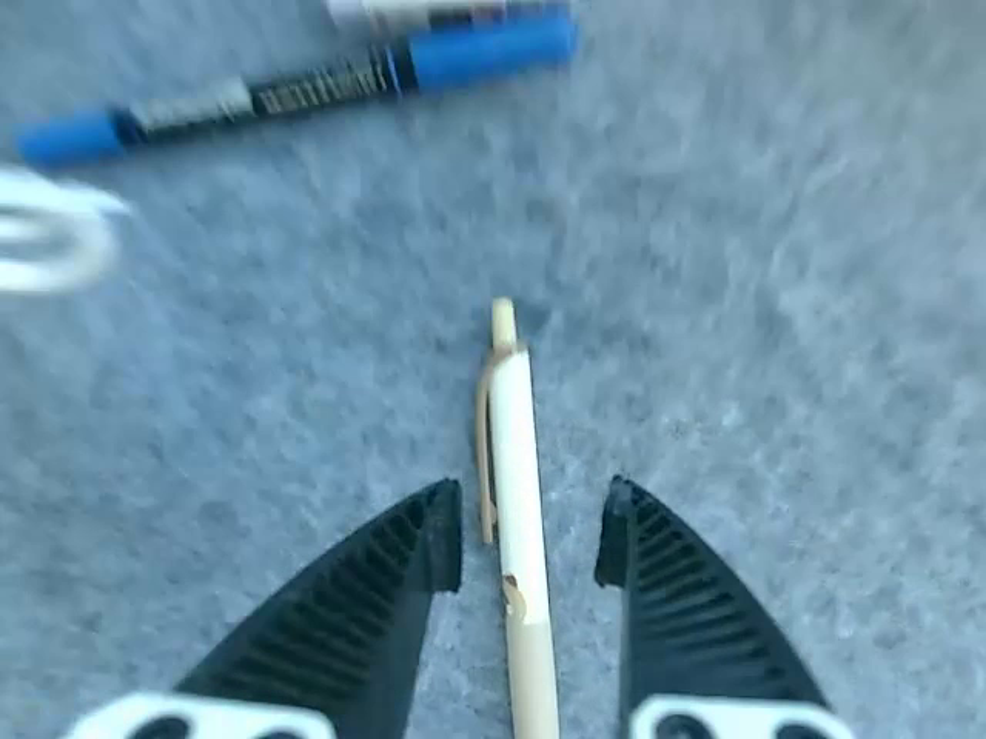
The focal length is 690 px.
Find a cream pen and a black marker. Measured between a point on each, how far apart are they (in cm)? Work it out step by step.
Cream pen: pixel (518, 522), depth ≈ 16.4 cm
Black marker: pixel (293, 93), depth ≈ 17.3 cm
Gap in the image plane ≈ 11.9 cm
Depth gap = 17.3 - 16.4 = 0.9 cm
Total distance = sqrt(gap in the image plane^2 + depth gap^2) = sqrt(11.9^2 + 0.9^2) = 11.9 cm
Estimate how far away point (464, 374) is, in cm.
17.2
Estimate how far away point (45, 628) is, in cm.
17.4
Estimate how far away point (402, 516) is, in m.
0.116
